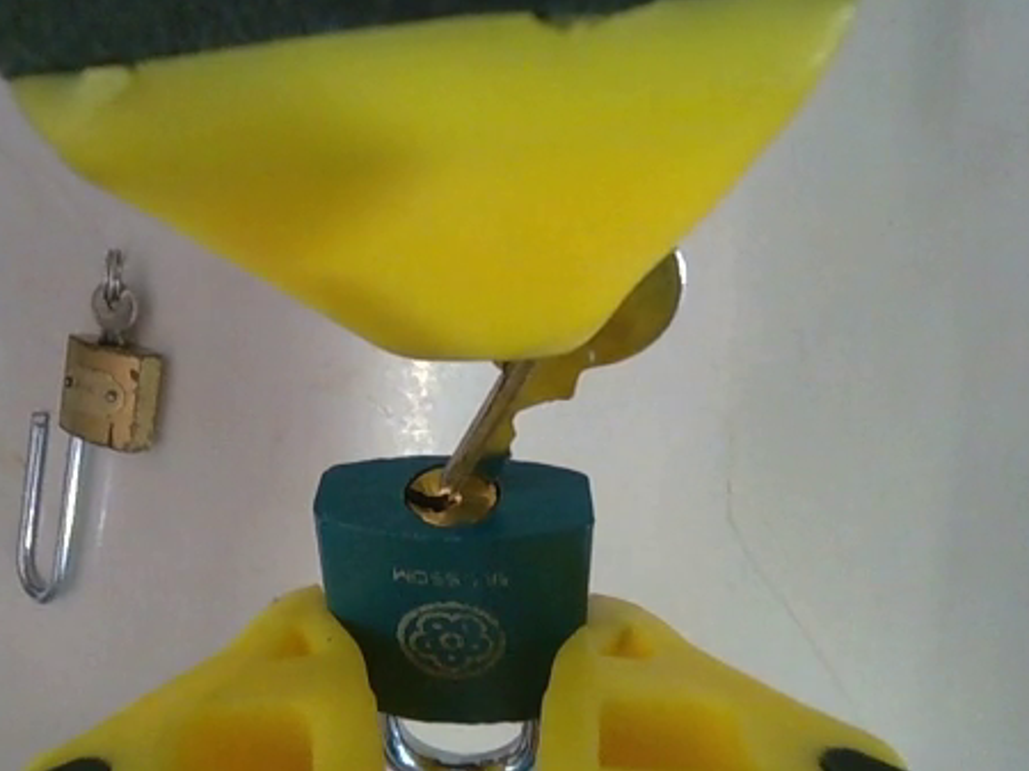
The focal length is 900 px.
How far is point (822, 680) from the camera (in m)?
0.163
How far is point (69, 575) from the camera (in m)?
0.255
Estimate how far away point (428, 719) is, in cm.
8.4
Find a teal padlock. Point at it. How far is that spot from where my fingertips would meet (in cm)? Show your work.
Where the fingertips would meet: at (466, 660), depth ≈ 9.4 cm
Teal padlock: at (458, 614), depth ≈ 7.8 cm
Ahead = object depth - fingertip depth = 7.8 - 9.4 = -1.6 cm
Right of the fingertips ≈ -0.1 cm
Down from the fingertips ≈ -1.0 cm
Straight-line distance = √(ahead² + right² + down²) = √((-1.6)² + (-0.1)² + (-1.0)²) = 1.9 cm
